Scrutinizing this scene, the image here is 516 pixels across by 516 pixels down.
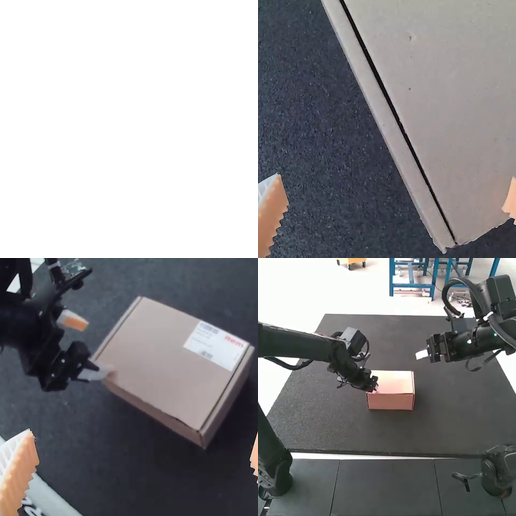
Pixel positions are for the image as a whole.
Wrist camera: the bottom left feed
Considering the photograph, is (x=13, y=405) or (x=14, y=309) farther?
(x=13, y=405)

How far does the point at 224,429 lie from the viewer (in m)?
0.385

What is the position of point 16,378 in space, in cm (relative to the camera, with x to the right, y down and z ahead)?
(-21.4, -1.8, 52.4)

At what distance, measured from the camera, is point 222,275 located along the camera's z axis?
1.603ft

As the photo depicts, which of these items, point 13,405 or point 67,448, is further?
point 13,405

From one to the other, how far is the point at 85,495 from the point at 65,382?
0.171 m

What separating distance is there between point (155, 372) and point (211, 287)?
24.0cm

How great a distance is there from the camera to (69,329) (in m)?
0.530

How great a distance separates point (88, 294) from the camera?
1.820 ft

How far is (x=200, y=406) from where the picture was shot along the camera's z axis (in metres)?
0.315

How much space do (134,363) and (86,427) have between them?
14.0 cm

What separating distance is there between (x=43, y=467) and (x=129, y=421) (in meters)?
0.157

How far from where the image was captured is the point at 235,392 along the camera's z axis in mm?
360

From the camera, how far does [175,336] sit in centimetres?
35.6

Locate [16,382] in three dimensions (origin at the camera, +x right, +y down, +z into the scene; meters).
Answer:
(-0.212, -0.009, 0.519)

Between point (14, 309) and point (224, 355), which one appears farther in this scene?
point (224, 355)

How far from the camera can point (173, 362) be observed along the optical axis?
13.53 inches
